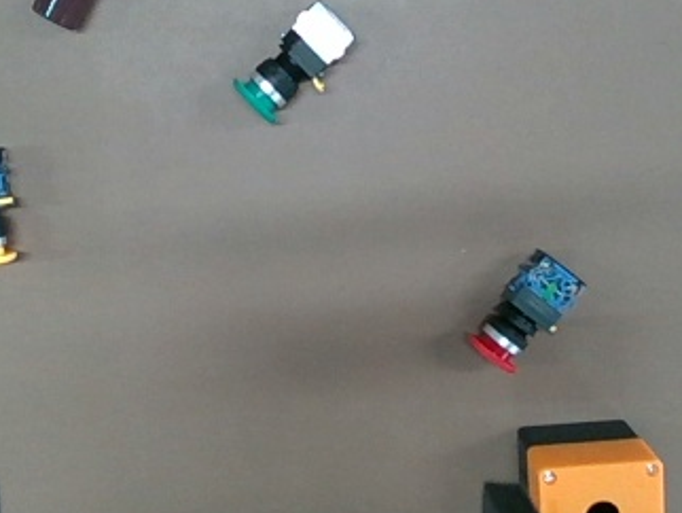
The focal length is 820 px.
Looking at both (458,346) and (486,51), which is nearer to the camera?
(486,51)

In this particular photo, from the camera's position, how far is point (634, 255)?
1.855 feet

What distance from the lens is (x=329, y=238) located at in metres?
0.56

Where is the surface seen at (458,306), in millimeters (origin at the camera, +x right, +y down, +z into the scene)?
(80, 33, 572)

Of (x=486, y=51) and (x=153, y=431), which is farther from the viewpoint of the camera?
(x=153, y=431)

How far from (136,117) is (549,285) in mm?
295

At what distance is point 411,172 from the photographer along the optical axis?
55.1 centimetres

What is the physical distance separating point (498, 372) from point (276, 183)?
0.665ft

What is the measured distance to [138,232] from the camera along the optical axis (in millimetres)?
558

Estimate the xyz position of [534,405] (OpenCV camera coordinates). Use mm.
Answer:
(135, 104, 588)

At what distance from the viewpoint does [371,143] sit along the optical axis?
0.55m

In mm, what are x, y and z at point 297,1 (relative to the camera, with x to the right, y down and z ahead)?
(-29, -167, 526)

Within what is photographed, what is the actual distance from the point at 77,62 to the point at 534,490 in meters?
0.41

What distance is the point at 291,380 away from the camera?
0.58 meters

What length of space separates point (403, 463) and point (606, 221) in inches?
8.66

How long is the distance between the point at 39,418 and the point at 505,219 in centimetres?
35.8

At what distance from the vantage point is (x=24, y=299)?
568 millimetres

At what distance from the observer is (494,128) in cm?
54.5

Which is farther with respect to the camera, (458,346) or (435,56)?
(458,346)

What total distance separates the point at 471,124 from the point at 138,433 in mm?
319

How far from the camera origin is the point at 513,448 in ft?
1.95
